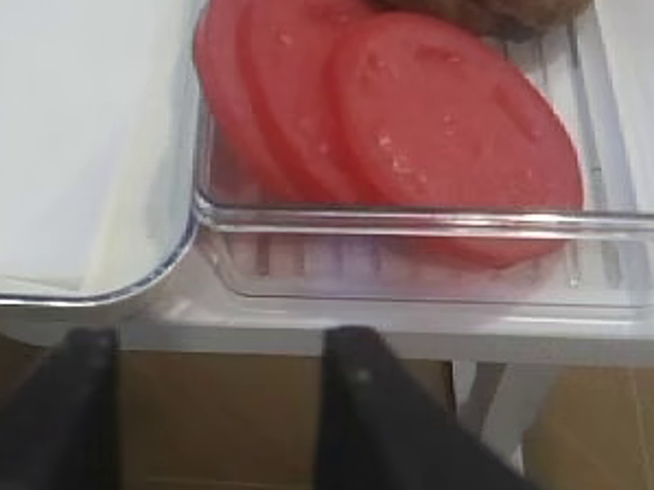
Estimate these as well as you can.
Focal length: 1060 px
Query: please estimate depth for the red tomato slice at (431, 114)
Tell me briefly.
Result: 29.9cm, roughly.
